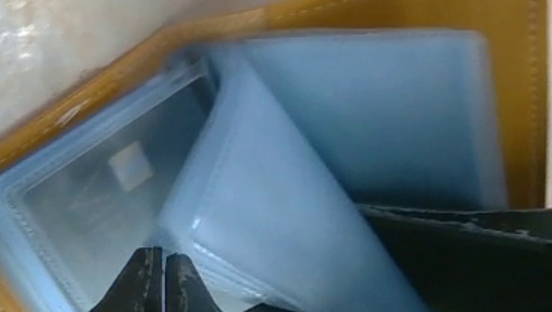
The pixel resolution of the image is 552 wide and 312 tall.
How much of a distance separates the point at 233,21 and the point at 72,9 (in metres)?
0.046

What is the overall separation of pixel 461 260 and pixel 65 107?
0.350ft

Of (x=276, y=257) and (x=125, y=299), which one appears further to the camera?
(x=276, y=257)

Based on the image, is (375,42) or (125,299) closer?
(125,299)

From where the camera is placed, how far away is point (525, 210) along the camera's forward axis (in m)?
0.173

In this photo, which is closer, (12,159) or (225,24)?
(12,159)

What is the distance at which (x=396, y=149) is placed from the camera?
0.553 feet

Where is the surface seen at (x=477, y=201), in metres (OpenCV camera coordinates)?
(0.049, 0.012, 0.174)

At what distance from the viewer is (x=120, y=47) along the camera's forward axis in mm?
153

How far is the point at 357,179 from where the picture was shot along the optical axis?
0.588 ft

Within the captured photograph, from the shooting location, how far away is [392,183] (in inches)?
6.95

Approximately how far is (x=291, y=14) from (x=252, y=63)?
16 mm

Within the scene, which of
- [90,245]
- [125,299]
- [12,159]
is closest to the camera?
[125,299]

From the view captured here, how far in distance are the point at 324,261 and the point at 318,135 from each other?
0.107ft

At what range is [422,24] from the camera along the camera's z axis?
6.52 inches

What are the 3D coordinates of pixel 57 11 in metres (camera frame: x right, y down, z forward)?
(-0.048, -0.032, 0.139)

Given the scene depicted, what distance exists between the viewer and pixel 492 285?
17.8cm

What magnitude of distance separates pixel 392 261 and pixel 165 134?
0.070 metres

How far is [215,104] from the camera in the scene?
0.172 m

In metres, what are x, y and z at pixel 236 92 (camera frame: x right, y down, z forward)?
(-0.010, -0.015, 0.157)

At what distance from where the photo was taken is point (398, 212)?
176 mm

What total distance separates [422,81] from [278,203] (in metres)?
0.042

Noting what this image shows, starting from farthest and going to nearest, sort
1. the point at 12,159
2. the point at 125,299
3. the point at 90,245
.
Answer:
1. the point at 90,245
2. the point at 12,159
3. the point at 125,299
